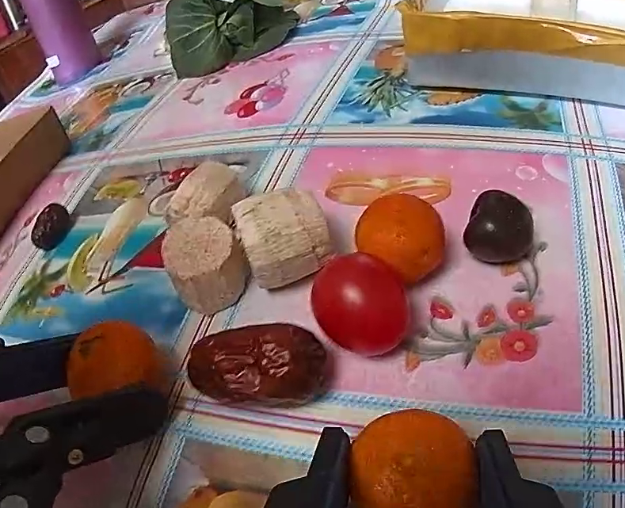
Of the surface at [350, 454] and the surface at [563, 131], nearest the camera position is the surface at [350, 454].
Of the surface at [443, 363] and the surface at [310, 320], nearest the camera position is the surface at [443, 363].
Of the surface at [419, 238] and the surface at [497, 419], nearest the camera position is the surface at [497, 419].
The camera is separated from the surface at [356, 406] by 0.14 meters.
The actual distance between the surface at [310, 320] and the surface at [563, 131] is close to 0.16 meters.
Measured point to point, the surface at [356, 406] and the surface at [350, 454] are 0.03 meters apart.
